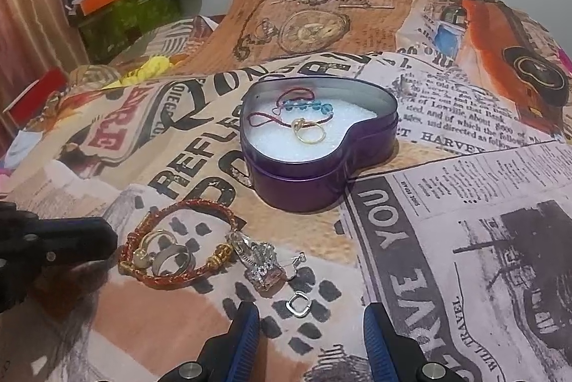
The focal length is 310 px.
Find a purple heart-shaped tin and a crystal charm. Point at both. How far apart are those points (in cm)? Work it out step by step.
Purple heart-shaped tin: pixel (317, 189), depth: about 16.0 cm
Crystal charm: pixel (260, 263), depth: about 14.9 cm
Difference in the image plane: about 4.6 cm
Depth difference = 16.0 - 14.9 = 1.1 cm
Straight-line distance = sqrt(difference in the image plane^2 + depth difference^2) = sqrt(4.6^2 + 1.1^2) = 4.7 cm
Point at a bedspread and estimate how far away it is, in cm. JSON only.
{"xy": [493, 255], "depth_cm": 13.9}
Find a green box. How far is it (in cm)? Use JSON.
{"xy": [126, 13], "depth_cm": 102.3}
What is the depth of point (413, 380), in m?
0.074
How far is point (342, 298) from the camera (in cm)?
13.4
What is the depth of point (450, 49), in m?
0.418
